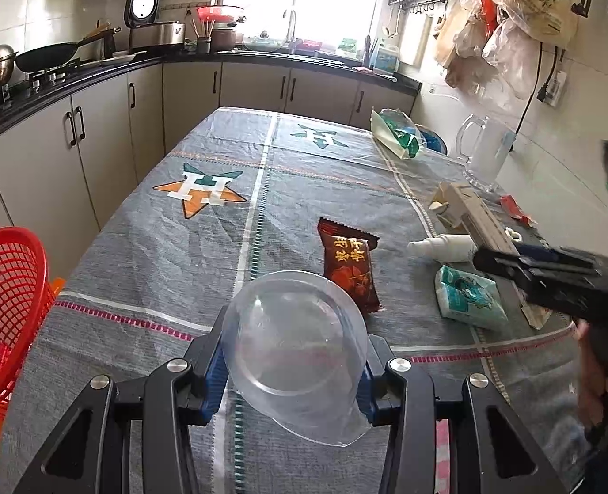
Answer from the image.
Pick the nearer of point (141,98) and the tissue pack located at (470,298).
tissue pack located at (470,298)

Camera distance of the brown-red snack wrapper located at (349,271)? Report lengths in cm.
18.9

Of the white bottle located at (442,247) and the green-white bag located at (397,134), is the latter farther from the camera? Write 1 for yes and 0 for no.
1

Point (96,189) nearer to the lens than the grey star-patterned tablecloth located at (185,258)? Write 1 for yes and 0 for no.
0

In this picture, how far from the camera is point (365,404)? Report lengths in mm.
74

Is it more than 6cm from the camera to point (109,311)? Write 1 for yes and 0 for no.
1

